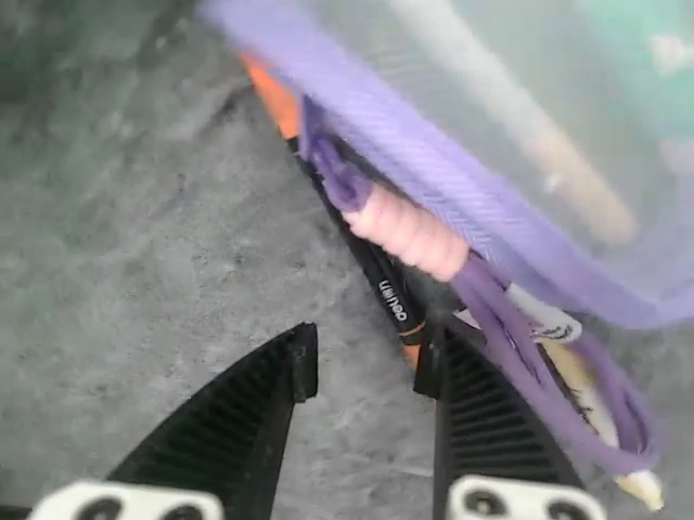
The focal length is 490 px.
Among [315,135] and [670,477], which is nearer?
[315,135]

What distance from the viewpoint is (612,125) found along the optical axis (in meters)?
0.16

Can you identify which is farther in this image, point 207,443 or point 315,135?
point 315,135

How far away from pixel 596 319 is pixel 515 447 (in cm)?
11.4

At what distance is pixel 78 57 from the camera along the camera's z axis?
0.462 feet

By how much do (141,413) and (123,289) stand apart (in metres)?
0.05

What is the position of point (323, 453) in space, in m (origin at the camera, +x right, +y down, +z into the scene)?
(-0.007, 0.078, 0.195)

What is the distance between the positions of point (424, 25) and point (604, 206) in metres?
0.09

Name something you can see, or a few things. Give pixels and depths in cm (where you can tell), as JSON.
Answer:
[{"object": "purple zipper cord", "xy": [510, 336]}, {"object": "pink bead", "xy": [408, 236], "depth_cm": 14.7}, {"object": "black pen", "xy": [388, 290], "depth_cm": 16.3}]

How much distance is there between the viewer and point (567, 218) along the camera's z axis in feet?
0.55

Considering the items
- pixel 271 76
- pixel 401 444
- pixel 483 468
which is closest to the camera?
pixel 483 468

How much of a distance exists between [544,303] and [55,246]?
161 mm

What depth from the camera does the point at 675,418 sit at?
20.2 cm

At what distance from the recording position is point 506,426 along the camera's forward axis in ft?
0.31

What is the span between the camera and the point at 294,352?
0.12 meters

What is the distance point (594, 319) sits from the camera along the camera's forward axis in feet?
0.60

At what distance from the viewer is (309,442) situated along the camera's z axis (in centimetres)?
19.3

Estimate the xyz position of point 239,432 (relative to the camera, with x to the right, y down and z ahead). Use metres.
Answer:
(-0.020, 0.034, 0.094)
